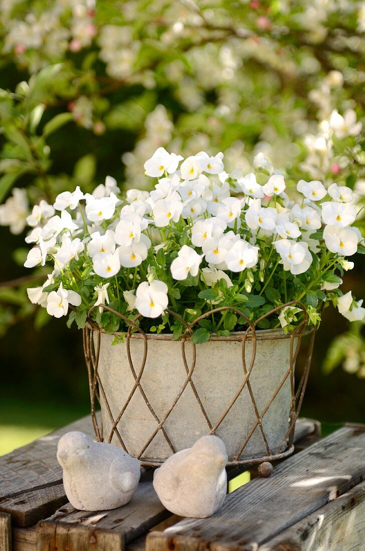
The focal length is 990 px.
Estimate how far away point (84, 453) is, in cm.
99.2
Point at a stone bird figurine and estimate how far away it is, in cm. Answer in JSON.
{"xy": [96, 473], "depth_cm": 100.0}
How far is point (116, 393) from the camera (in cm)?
111.0
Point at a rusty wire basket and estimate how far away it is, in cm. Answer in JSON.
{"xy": [191, 386], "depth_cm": 105.9}
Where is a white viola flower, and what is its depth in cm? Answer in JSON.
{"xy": [151, 298], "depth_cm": 100.3}
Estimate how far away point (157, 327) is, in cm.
108.7
